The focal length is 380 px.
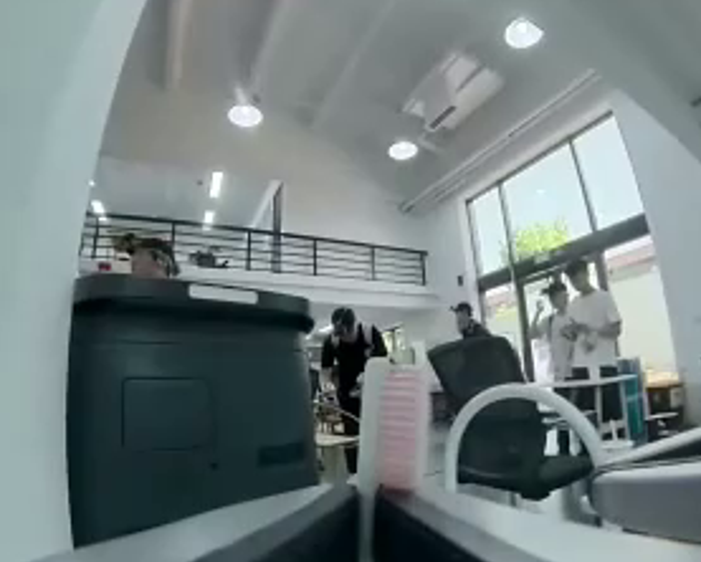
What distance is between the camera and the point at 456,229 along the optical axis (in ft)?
22.20

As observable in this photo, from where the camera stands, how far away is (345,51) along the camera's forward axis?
4.83m

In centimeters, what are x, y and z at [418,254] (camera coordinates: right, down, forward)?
(130.3, -51.1, 719.5)

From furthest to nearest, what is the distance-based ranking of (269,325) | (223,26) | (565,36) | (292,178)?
1. (292,178)
2. (223,26)
3. (565,36)
4. (269,325)

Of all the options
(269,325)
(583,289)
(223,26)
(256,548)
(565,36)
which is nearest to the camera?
(256,548)

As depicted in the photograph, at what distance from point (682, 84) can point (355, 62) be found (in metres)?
4.04

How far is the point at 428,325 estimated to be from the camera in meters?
6.95

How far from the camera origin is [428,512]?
8.4 cm

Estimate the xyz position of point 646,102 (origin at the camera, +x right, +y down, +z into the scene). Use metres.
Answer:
(1.824, -1.119, 1.887)

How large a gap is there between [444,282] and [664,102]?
5.16 meters

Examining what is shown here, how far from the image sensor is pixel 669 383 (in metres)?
3.51

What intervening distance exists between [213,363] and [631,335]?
5.21 metres

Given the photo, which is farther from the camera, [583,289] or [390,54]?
[390,54]

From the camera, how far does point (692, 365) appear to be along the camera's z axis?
3.36 meters

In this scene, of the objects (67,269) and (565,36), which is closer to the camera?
(67,269)

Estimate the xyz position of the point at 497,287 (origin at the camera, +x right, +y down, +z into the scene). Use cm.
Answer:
(246.7, 10.1, 616.7)

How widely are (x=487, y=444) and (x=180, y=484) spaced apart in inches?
49.61

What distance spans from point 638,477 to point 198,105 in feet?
21.41

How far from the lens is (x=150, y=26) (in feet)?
14.56

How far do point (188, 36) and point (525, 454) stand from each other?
19.532 feet

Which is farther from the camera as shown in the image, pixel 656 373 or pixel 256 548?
pixel 656 373

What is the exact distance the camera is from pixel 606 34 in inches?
58.66

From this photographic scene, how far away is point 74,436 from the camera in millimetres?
505
